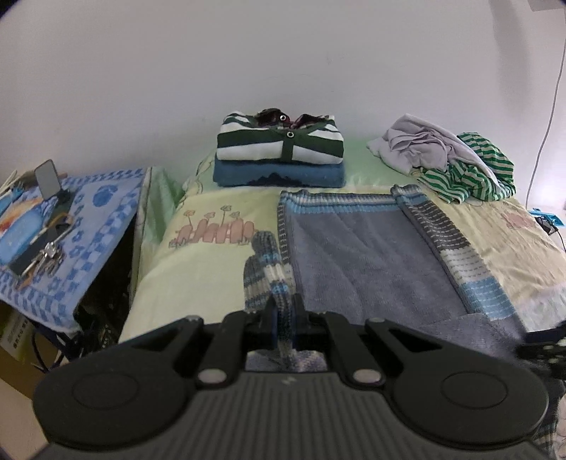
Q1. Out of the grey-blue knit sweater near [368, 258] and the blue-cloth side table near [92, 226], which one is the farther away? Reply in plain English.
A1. The blue-cloth side table is deeper.

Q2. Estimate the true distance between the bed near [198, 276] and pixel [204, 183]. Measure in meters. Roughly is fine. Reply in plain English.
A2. I get 0.23 metres.

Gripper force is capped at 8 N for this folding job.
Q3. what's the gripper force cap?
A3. 8 N

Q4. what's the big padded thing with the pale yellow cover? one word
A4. Bed

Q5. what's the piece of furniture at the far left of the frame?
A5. It's a small table covered with a blue and white patterned cloth.

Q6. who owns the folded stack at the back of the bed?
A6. Can't tell from the photo.

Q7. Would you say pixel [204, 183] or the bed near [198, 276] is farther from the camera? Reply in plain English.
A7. Farther: pixel [204, 183]

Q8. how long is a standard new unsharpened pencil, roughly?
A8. A new pencil is about 19 cm long.

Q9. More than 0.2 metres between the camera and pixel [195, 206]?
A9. yes

